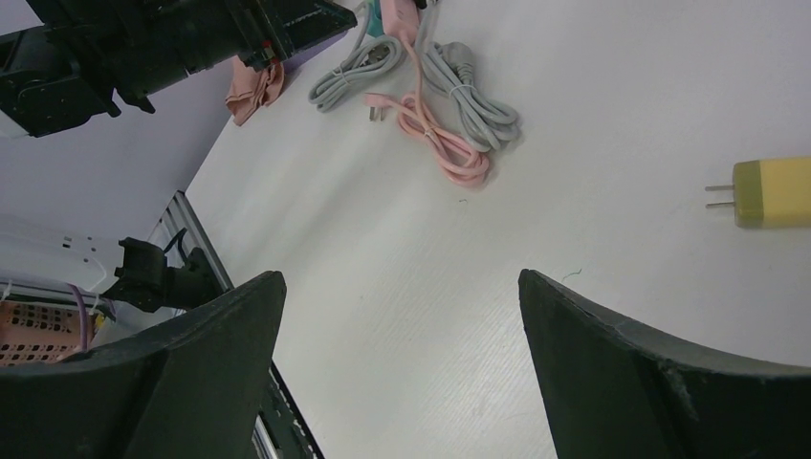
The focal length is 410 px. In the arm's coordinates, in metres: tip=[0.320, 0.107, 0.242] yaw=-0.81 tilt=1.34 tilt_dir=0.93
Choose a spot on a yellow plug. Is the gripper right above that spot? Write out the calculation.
Yellow plug: at (770, 186)
Going straight down, the gripper lands at: (571, 346)
Offset right in the image ≈ 0.144 m
Offset up in the image ≈ 0.083 m
Image right, in the arm's axes = (cos(yaw), sin(yaw)) = (cos(-0.81), sin(-0.81)) = (0.689, -0.724)
Image up, in the arm's axes = (-sin(yaw), cos(yaw)) = (0.724, 0.689)
Move = offset right × image right + offset up × image up = 0.144 × (0.689, -0.724) + 0.083 × (0.724, 0.689) = (0.159, -0.047) m
Target = tip + move = (0.320, 0.107) + (0.159, -0.047) = (0.479, 0.060) m
Length of the move = √(0.159² + (-0.047)²) = 0.166 m
Lined up (within 0.02 m)? 0.166 ≥ 0.02, so no
